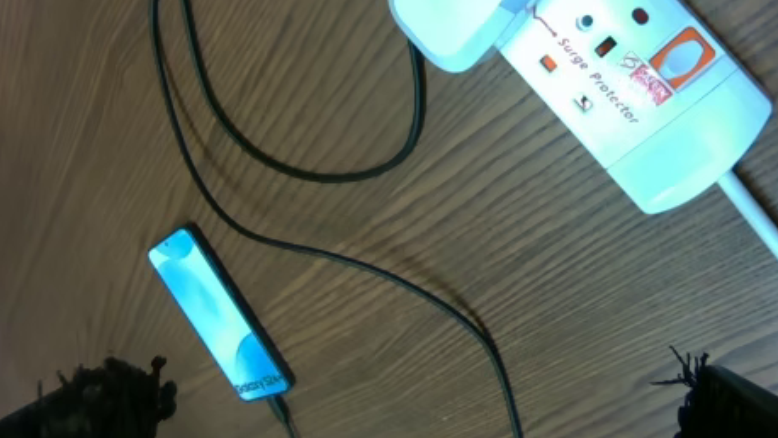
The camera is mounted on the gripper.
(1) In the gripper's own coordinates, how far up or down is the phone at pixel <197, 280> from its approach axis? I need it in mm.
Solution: Down 181 mm.
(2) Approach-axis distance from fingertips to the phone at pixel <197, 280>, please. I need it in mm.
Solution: 304 mm.
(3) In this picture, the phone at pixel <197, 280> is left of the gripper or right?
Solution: Left.
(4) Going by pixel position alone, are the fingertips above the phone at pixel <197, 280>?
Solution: No.
